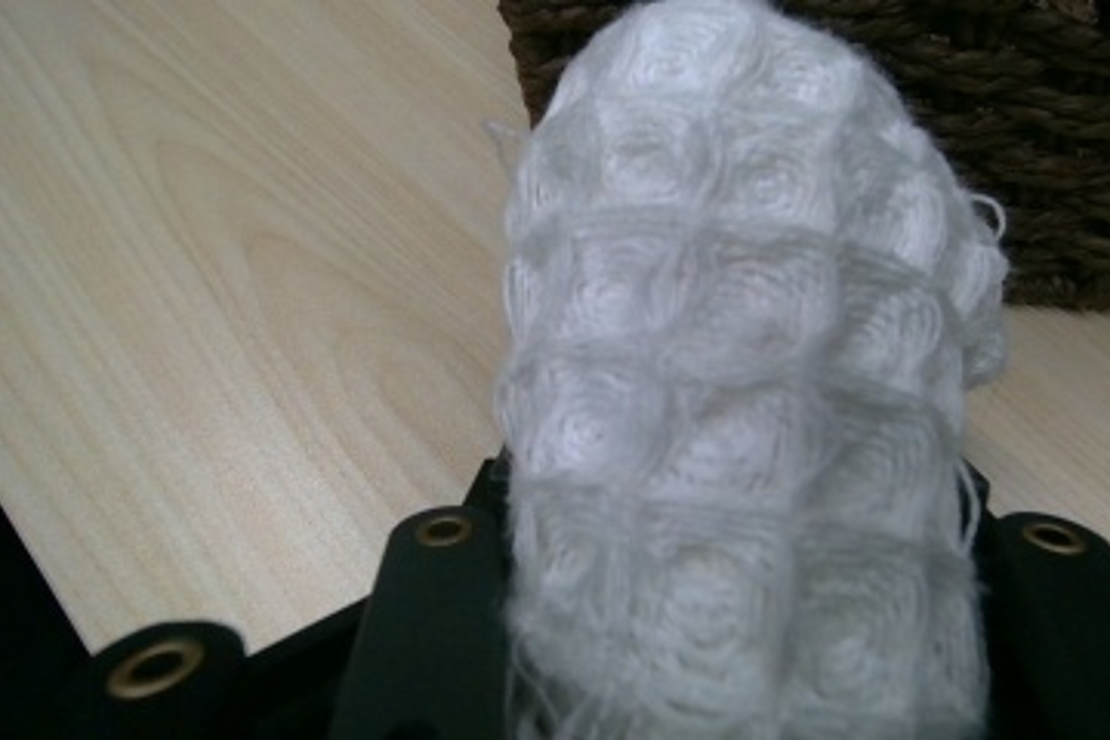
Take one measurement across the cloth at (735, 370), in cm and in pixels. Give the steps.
Actual span ≈ 6.2 cm
Edges: (504, 370), (994, 370)
Apparent span = 994 - 504 = 490 px
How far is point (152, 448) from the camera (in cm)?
13.6
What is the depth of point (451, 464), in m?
0.134
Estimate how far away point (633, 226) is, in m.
0.071
